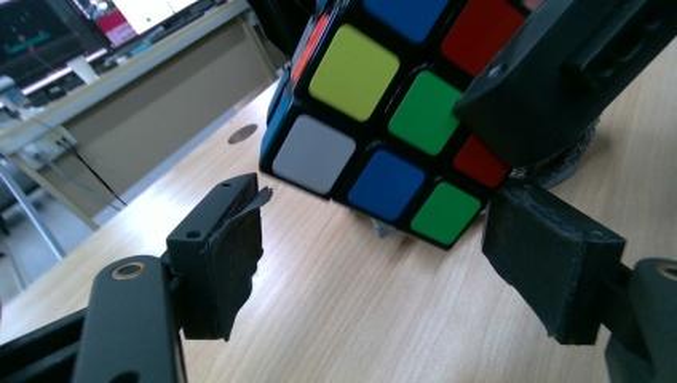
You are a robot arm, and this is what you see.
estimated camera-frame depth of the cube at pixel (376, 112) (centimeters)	9.2
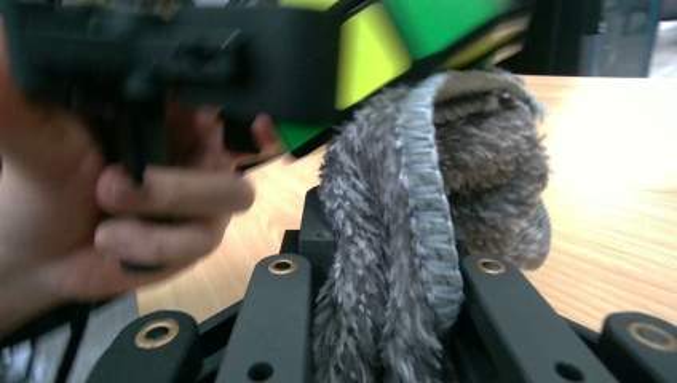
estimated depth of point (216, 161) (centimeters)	15.4
